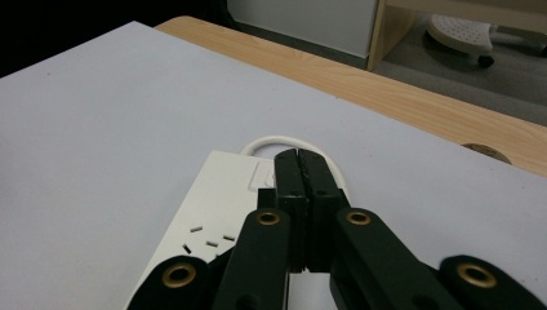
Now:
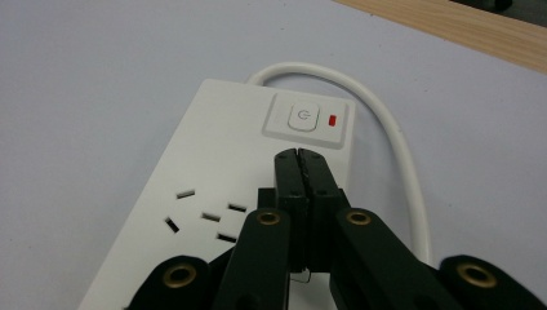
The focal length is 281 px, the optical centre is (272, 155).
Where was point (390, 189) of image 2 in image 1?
hidden
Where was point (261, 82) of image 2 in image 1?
[251, 150]
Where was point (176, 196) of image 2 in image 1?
[190, 231]
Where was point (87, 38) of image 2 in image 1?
[128, 115]
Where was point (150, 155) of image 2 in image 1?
[172, 203]
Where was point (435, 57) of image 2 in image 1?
[380, 130]
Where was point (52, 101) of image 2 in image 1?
[103, 163]
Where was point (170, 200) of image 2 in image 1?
[186, 233]
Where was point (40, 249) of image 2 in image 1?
[96, 268]
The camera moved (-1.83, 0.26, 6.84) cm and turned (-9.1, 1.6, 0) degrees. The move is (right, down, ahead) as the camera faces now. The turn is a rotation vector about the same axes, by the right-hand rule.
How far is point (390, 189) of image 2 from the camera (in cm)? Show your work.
In image 1: hidden, so can't triangulate
Depth by eye ≈ 14.2 cm
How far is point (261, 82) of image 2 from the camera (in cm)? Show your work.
In image 1: (251, 150)
Lens distortion: small
With the camera's turn undone = (251, 150) rotated by (9.1, -1.6, 0) degrees = (243, 105)
Parallax in y = 105 - 82 = 23 px
Pixels from centre = 105 - 155 = -50 px
Depth = (focal length · move down - pixels from centre · move ahead) / parallax = (281 · 0.26 - (-50) · 6.84) / 23 = (73.06 - (-342)) / 23 = 415.06 / 23 = 18.0 cm
